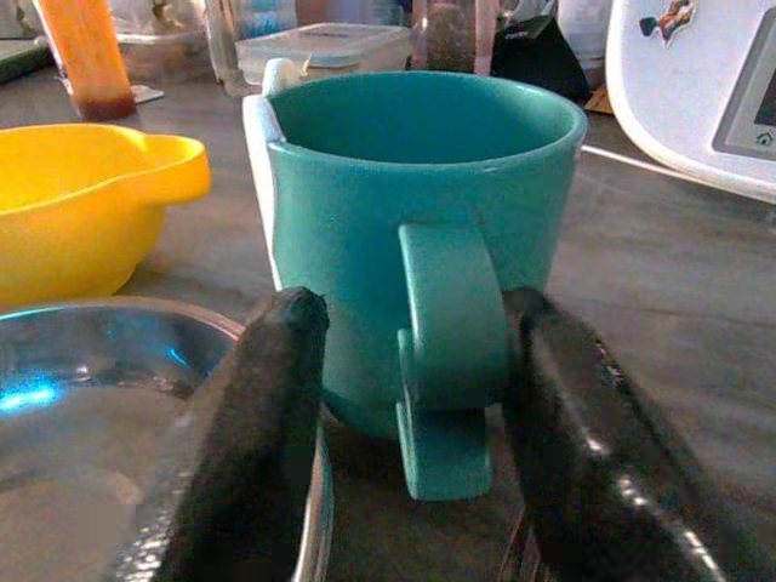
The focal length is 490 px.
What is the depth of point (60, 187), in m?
0.235
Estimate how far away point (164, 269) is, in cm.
22.7
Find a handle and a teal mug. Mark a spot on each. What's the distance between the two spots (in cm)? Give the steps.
Handle: at (454, 348), depth ≈ 7.5 cm
Teal mug: at (414, 188), depth ≈ 9.4 cm
Difference across the image ≈ 2.9 cm
Depth difference = 9.4 − 7.5 = 1.9 cm
Total distance = √(difference across the image² + depth difference²) = √(2.9² + 1.9²) = 3.5 cm
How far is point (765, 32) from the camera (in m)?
0.258
